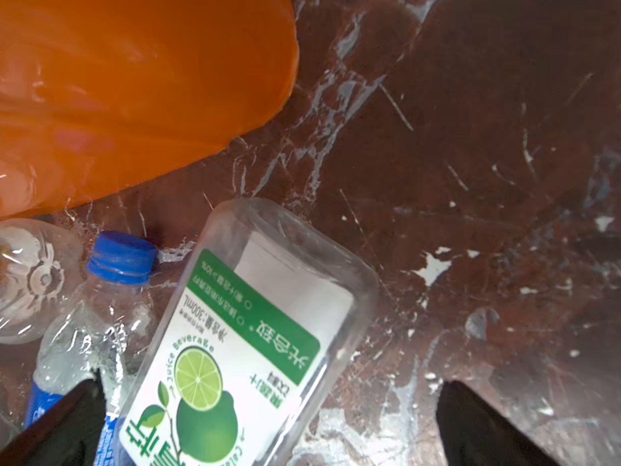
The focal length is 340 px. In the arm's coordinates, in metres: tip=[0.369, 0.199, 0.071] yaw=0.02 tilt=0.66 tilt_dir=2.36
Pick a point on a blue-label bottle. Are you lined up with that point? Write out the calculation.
Blue-label bottle: pixel (104, 315)
Spot straight below the gripper: (289, 367)
Offset right in the image: about -0.101 m
Offset up in the image: about -0.001 m
Image right, in the arm's axes = (cos(yaw), sin(yaw)) = (cos(0.02), sin(0.02)) = (1.000, 0.020)
Image up, in the arm's axes = (-sin(yaw), cos(yaw)) = (-0.020, 1.000)
Move = offset right * image right + offset up * image up = -0.101 * (1.000, 0.020) + (-0.001) * (-0.020, 1.000) = (-0.101, -0.003) m
Goal = tip + move = (0.369, 0.199) + (-0.101, -0.003) = (0.268, 0.196) m
Distance to move = sqrt((-0.101)^2 + (-0.003)^2) = 0.101 m
Lined up (within 0.02 m)? 0.101 >= 0.02, so no
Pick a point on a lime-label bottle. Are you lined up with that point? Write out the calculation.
Lime-label bottle: pixel (240, 357)
Spot straight below the gripper: (289, 367)
Offset right in the image: about -0.019 m
Offset up in the image: about -0.001 m
Image right, in the arm's axes = (cos(yaw), sin(yaw)) = (cos(0.02), sin(0.02)) = (1.000, 0.020)
Image up, in the arm's axes = (-sin(yaw), cos(yaw)) = (-0.020, 1.000)
Move = offset right * image right + offset up * image up = -0.019 * (1.000, 0.020) + (-0.001) * (-0.020, 1.000) = (-0.019, -0.001) m
Goal = tip + move = (0.369, 0.199) + (-0.019, -0.001) = (0.350, 0.198) m
Distance to move = sqrt((-0.019)^2 + (-0.001)^2) = 0.019 m
Lined up (within 0.02 m)? 0.019 < 0.02, so yes
